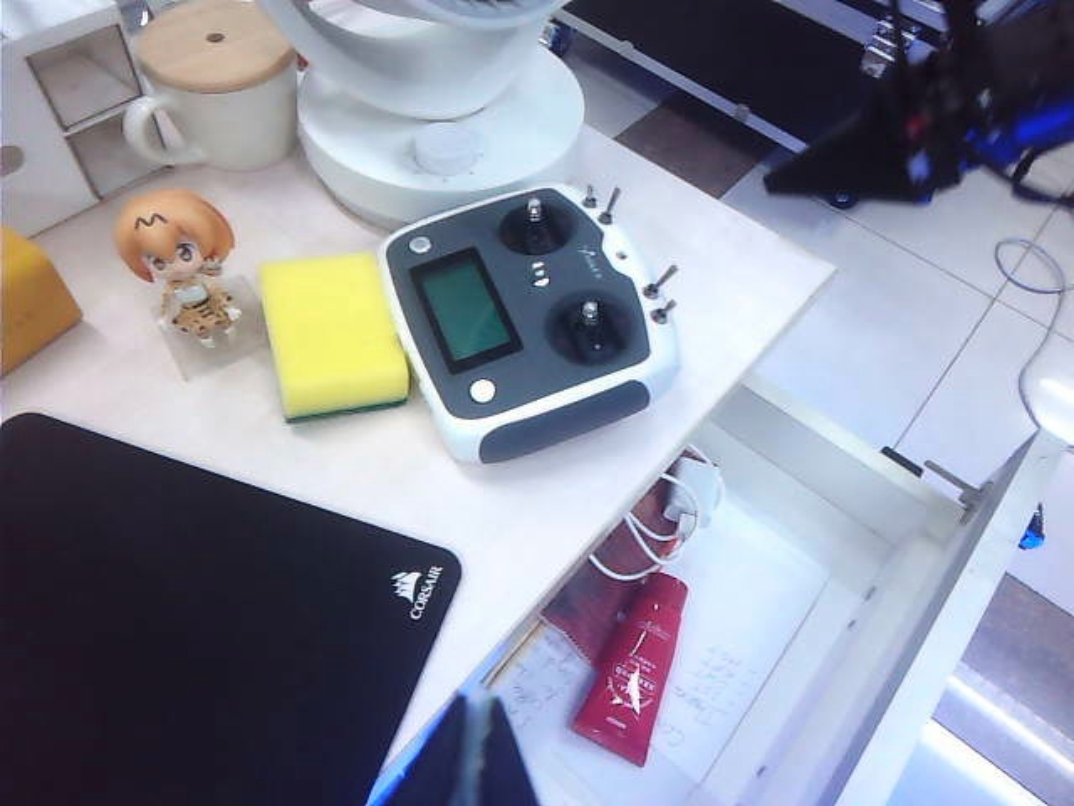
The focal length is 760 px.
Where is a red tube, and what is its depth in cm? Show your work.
Position in the image: (633, 667)
Endpoints: (606, 749), (677, 580)
Span in the image = sqrt((677 - 606)^2 + (749 - 580)^2) = 183 px
True span ≈ 12.3 cm
Distance from the camera = focal length * true span / span in the image = 760 * 12.3 / 183 = 51.1 cm
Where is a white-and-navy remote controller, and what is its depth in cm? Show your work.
Position in the image: (534, 321)
Endpoints: (408, 361), (643, 276)
Span in the image = sqrt((643 - 408)^2 + (361 - 276)^2) = 250 px
True span ≈ 14.7 cm
Distance from the camera = focal length * true span / span in the image = 760 * 14.7 / 250 = 44.7 cm
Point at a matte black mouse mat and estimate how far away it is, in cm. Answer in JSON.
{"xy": [187, 623], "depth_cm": 37.2}
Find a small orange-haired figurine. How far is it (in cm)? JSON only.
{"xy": [182, 271], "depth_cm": 41.5}
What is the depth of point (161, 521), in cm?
40.1
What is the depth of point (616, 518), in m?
0.434
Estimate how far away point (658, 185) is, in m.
0.594
